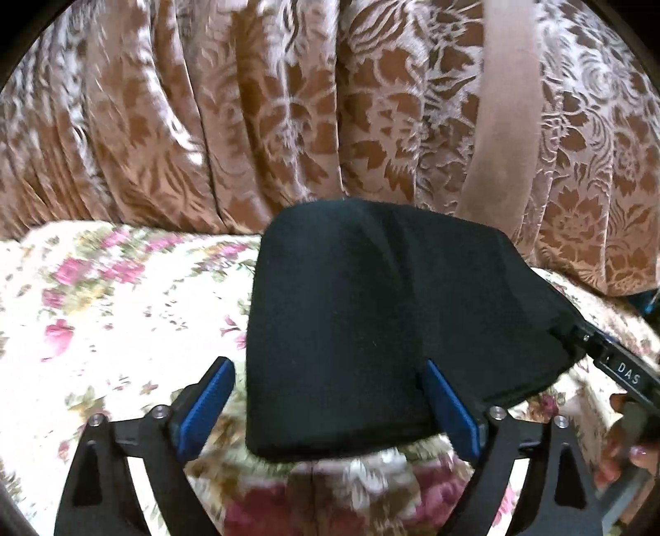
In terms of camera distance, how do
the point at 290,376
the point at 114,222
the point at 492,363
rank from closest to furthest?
the point at 290,376 < the point at 492,363 < the point at 114,222

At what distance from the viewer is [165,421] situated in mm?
61

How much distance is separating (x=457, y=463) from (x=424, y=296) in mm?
115

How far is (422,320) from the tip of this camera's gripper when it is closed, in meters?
0.063

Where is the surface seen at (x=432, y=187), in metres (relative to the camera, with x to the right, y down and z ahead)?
(0.161, -0.154, 0.347)

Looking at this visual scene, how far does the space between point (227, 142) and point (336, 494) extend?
34.9cm

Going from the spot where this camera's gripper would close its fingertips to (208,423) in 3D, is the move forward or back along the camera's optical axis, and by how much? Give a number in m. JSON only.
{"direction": "back", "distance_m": 0.053}

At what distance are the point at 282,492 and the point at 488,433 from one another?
3.98 inches

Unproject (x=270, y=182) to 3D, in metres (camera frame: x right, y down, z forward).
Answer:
(-0.077, -0.141, 0.313)

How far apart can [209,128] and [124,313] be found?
0.754 ft

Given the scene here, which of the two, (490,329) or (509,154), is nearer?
(490,329)

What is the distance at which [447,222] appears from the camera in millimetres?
247

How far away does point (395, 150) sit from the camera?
26.2cm

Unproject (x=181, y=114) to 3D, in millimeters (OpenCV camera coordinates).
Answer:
(-180, -213, 219)

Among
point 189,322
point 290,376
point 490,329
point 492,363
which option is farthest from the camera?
point 189,322

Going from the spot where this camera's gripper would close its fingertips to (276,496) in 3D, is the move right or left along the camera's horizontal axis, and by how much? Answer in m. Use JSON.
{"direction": "left", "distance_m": 0.026}

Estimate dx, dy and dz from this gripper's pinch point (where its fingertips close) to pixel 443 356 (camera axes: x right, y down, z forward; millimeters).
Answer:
(67, 5, 2)

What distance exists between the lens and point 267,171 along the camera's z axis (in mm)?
301

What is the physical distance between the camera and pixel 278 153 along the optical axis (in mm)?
284

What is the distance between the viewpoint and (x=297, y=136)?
0.274m

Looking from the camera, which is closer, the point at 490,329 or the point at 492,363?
the point at 492,363

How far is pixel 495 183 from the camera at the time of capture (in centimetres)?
26.3

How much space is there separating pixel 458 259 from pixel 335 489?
0.654ft

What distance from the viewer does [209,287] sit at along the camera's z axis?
8.86 inches

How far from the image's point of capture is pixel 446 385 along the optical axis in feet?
0.283

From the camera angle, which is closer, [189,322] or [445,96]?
[189,322]

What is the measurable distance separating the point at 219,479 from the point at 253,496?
0.066 feet
